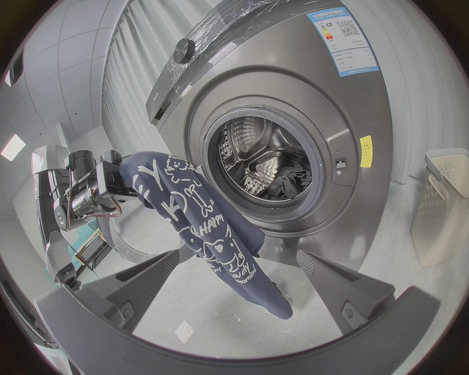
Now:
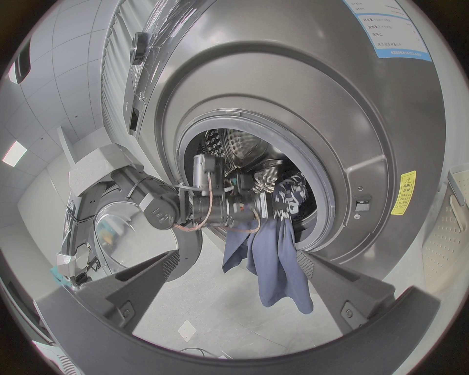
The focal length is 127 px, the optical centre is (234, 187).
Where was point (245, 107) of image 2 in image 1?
[263, 103]
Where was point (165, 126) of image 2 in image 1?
[195, 115]
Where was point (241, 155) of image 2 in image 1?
[245, 149]
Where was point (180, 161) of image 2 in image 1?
[206, 144]
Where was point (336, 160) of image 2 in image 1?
[319, 134]
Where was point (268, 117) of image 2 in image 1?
[279, 110]
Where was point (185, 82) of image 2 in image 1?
[222, 84]
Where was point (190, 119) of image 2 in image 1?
[221, 110]
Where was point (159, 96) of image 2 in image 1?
[197, 91]
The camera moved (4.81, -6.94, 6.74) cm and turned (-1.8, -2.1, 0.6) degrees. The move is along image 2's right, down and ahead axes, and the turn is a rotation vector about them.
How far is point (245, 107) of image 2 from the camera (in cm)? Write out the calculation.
In image 1: (263, 103)
Lens distortion: too large to triangulate
Depth ≈ 12.4 cm
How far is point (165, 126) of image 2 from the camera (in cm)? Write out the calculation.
In image 1: (195, 115)
Lens distortion: too large to triangulate
Depth ≈ 21.9 cm
